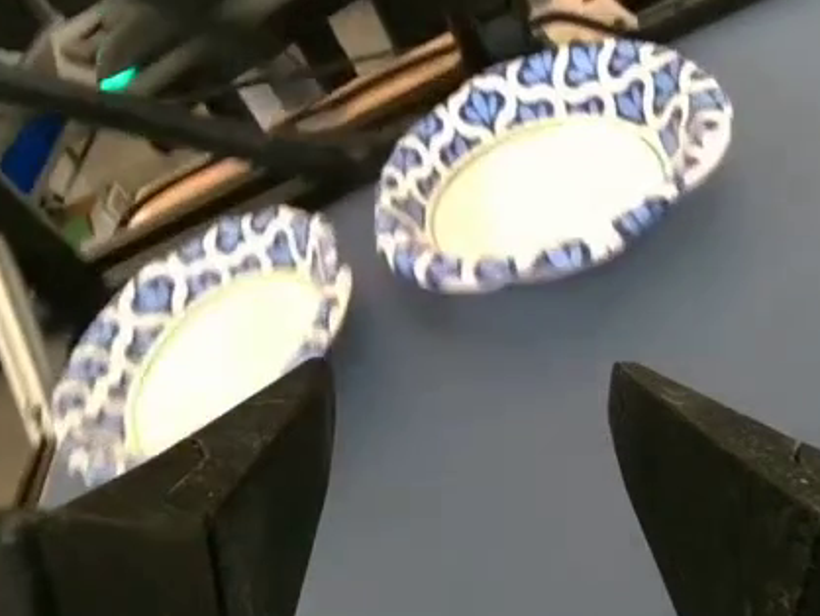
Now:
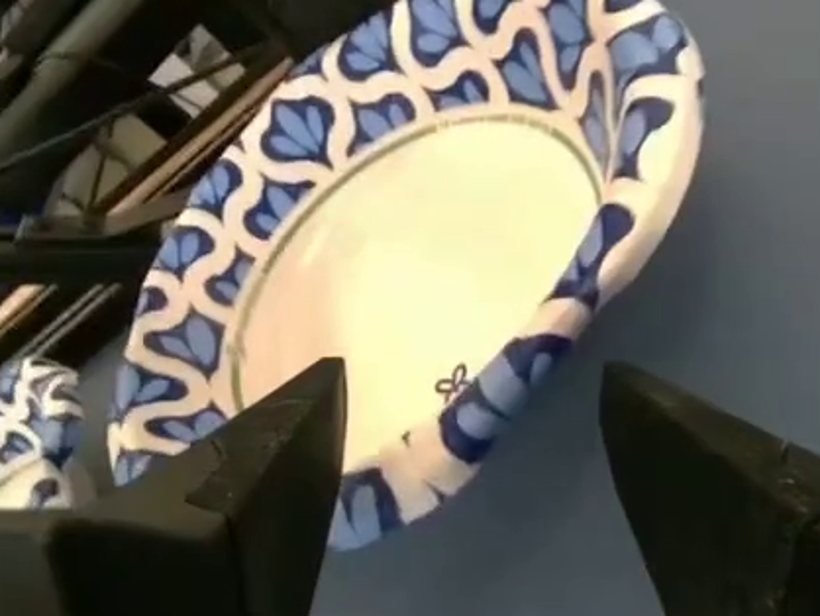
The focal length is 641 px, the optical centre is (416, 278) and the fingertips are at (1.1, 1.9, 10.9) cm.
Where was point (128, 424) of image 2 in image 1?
[396, 238]
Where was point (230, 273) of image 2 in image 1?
[429, 179]
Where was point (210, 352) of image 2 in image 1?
[420, 218]
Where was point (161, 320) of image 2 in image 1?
[397, 194]
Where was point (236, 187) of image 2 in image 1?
[438, 132]
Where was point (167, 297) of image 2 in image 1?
[398, 183]
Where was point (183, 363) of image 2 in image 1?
[412, 219]
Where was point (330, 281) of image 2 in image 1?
[481, 194]
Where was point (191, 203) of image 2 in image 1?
[411, 134]
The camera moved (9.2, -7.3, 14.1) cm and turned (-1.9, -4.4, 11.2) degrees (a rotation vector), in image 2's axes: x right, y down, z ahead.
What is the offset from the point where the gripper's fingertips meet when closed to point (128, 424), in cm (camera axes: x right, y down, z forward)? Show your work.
Same point in image 1: (396, 238)
Lens distortion: small
Corrected for the turn = (396, 238) rotated by (1.9, 4.4, -11.2) degrees = (435, 217)
Parallax in x = 435 - 128 = 307 px
Pixels from centre = 435 - 416 = 19 px
Depth = (focal length × move right - pixels from centre × move ahead) / parallax = (641 × 9.2 - 19 × 14.1) / 307 = (5897.2 - 267.9) / 307 = 5629.3 / 307 = 18.3 cm
Right of the camera = (x - centre x) × depth / focal length = (128 - 416) × 18.3 / 641 = -8.2 cm
Down from the camera = (y - centre y) × depth / focal length = (424 - 278) × 18.3 / 641 = 4.2 cm
Offset = (right, down, depth) - fingertips = (-8.2, 4.2, 18.3) - (1.1, 1.9, 10.9) = (-9.3, 2.3, 7.4) cm
Between the fingers? no
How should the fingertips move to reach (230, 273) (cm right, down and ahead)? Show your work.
Same point in image 1: (429, 179)
Lens distortion: small
Corrected for the turn = (429, 179) rotated by (1.9, 4.4, -11.2) degrees = (457, 151)
Parallax in x = 457 - 230 = 227 px
Pixels from centre = 457 - 416 = 41 px
Depth = (focal length × move right - pixels from centre × move ahead) / parallax = (641 × 9.2 - 41 × 14.1) / 227 = (5897.2 - 578.1) / 227 = 5319.1 / 227 = 23.4 cm
Right of the camera = (x - centre x) × depth / focal length = (230 - 416) × 23.4 / 641 = -6.8 cm
Down from the camera = (y - centre y) × depth / focal length = (273 - 278) × 23.4 / 641 = -0.2 cm
Offset = (right, down, depth) - fingertips = (-6.8, -0.2, 23.4) - (1.1, 1.9, 10.9) = (-7.9, -2.1, 12.5) cm
Between the fingers? no
